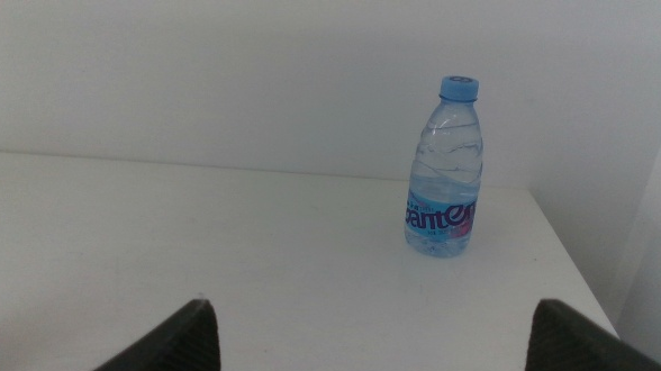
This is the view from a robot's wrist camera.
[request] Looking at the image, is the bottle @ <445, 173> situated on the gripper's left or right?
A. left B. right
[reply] B.
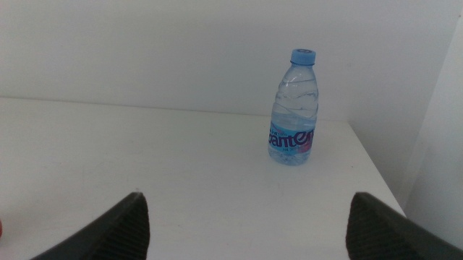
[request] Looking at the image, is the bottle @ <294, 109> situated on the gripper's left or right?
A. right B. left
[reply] A.
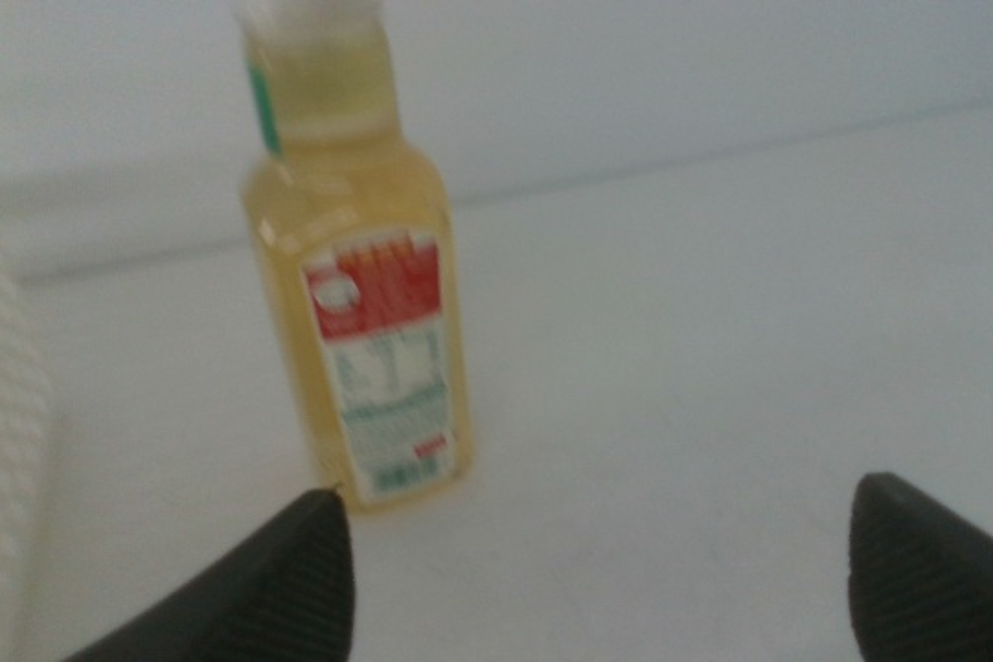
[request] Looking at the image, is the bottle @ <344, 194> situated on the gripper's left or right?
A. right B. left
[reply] B.
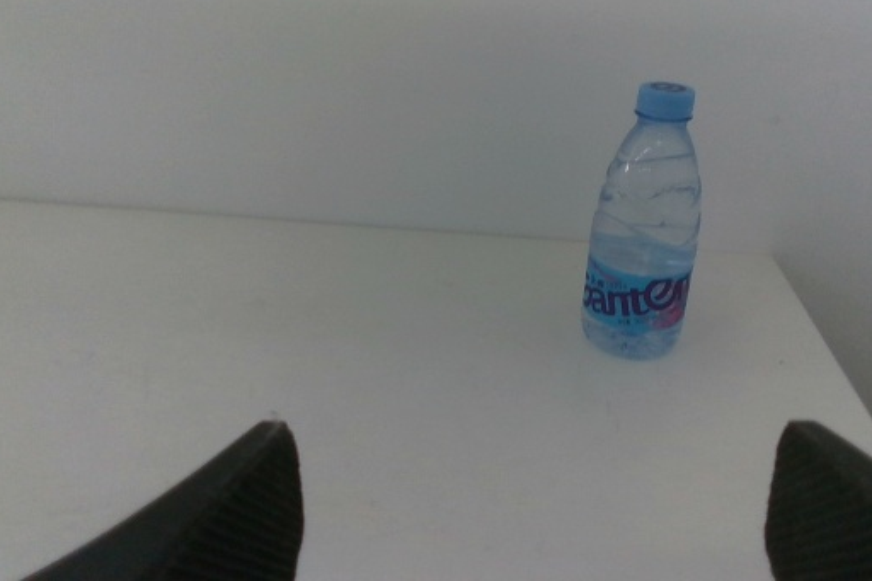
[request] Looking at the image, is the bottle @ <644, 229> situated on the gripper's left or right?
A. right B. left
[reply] A.
